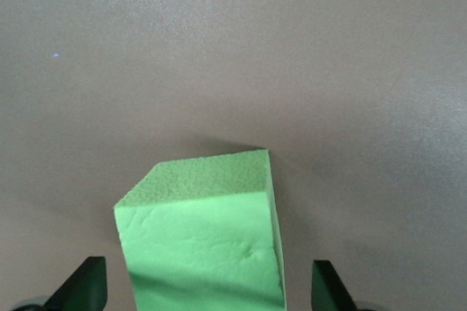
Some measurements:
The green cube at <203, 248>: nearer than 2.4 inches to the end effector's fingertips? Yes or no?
Yes

